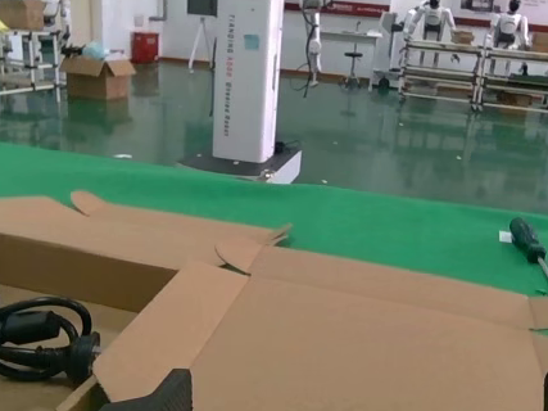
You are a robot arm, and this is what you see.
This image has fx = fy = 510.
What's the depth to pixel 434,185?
Approximately 333 cm.
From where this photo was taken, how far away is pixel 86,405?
The camera is 31 cm from pixel 86,405.
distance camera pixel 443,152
Pixel 443,152 sits about 406 cm away.
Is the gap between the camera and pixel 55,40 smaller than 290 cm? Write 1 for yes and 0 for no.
0
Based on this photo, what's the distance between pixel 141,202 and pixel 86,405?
Best guess: 46 cm.
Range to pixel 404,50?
Roughly 583 cm from the viewpoint.
